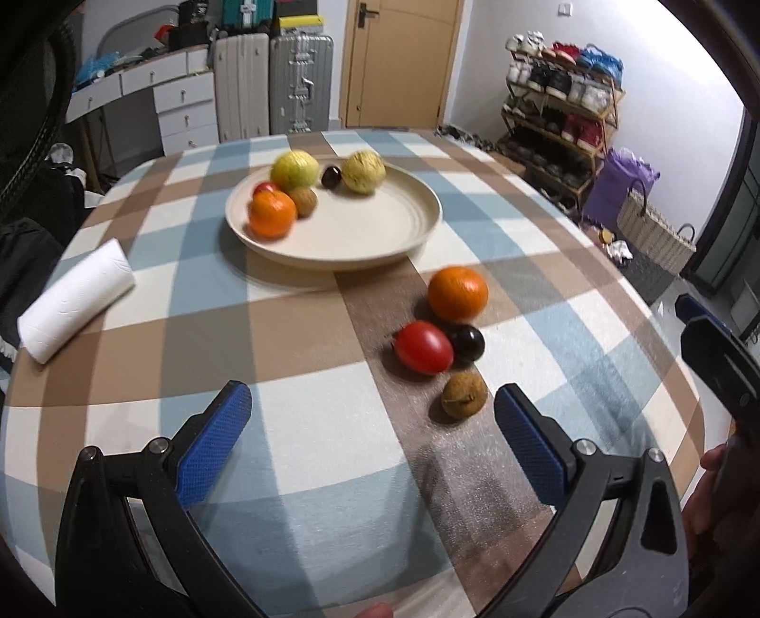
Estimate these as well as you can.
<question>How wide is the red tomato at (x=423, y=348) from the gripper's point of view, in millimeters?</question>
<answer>~34mm.</answer>
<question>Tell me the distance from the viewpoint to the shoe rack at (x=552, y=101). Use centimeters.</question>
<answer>~114.1cm.</answer>
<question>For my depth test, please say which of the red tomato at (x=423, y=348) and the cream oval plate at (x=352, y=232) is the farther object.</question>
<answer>The cream oval plate.</answer>
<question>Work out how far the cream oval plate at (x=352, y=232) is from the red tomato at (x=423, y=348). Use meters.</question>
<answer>~0.139m.</answer>
